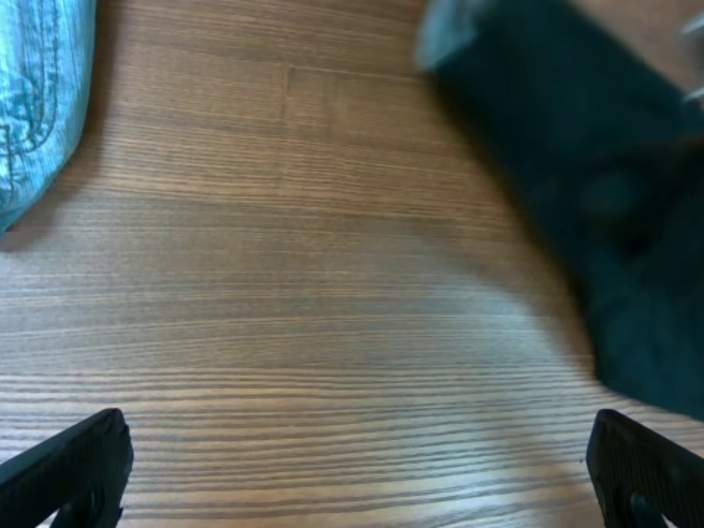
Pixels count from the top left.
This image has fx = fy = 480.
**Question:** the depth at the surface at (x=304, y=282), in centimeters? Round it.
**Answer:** I'd estimate 36 centimeters.

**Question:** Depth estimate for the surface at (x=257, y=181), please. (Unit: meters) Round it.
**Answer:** I'd estimate 0.34 meters.

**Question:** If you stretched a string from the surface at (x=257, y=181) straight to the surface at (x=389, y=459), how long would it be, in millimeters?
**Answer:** They're about 246 millimeters apart.

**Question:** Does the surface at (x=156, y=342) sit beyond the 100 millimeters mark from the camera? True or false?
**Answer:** True.

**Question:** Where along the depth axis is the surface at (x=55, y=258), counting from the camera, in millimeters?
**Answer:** The depth is 308 millimeters.

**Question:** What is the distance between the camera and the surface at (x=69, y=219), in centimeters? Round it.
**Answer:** Estimated at 31 centimeters.

